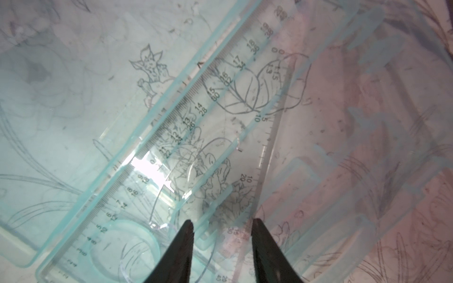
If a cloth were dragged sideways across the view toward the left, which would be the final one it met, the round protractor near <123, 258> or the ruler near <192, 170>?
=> The round protractor
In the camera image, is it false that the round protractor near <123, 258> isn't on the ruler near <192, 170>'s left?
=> Yes
